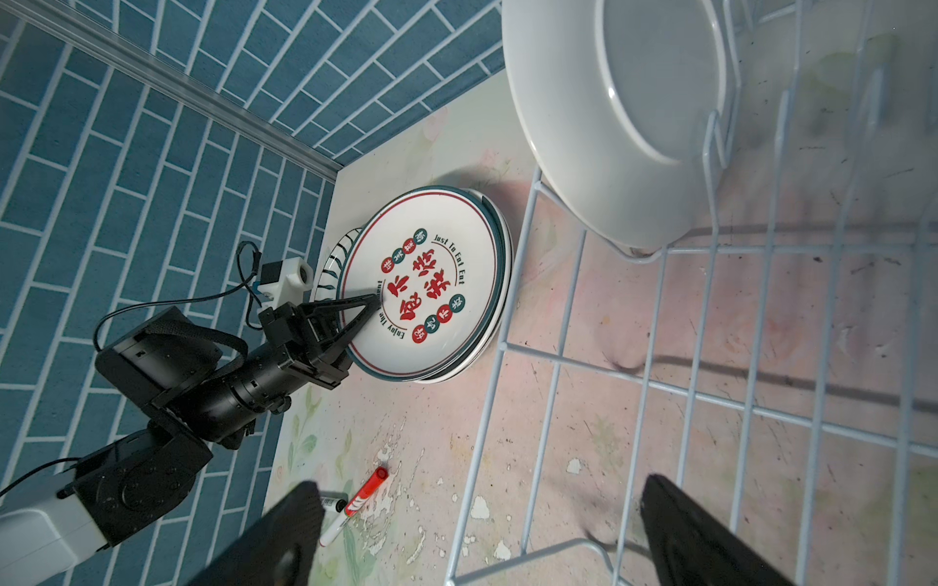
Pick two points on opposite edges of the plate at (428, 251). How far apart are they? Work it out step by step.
True span ≈ 20.2 cm
Edges: (383, 378), (458, 190)
Span in pixels = sqrt((458 - 383)^2 + (378 - 190)^2) = 202 px
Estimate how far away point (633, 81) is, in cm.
15.9
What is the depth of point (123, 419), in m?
0.503
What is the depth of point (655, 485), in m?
0.087
